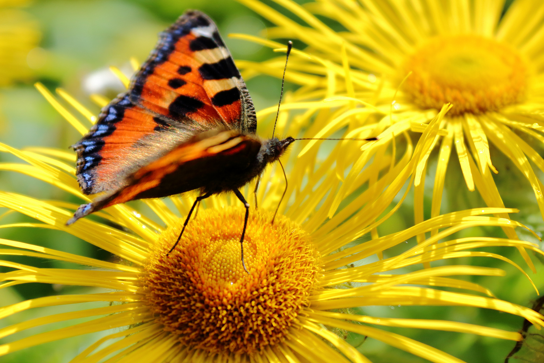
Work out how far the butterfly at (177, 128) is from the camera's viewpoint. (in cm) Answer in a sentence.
The distance between the lens and the butterfly at (177, 128) is 10.4 centimeters.
